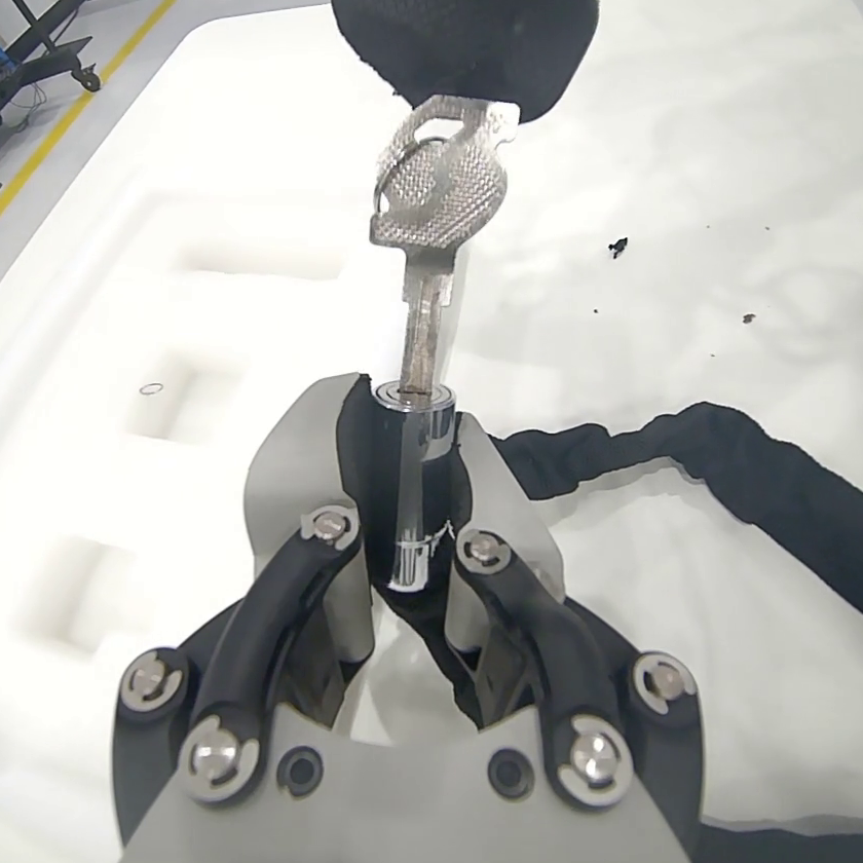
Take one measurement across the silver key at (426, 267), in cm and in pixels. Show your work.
Actual span ≈ 5.6 cm
Edge pixels: (405, 395), (456, 98)
Apparent span = √((456 − 405)² + (395 − 98)²) = 301 px
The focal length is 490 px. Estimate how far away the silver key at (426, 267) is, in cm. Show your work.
Distance = focal length × actual span ÷ apparent span = 490 × 5.6 ÷ 301 = 9.1 cm
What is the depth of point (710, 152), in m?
0.286
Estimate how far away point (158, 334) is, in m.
0.240
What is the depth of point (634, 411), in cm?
21.6
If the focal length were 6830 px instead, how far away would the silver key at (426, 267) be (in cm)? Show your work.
Distance = focal length × actual span ÷ apparent span = 6830 × 5.6 ÷ 301 = 127.1 cm
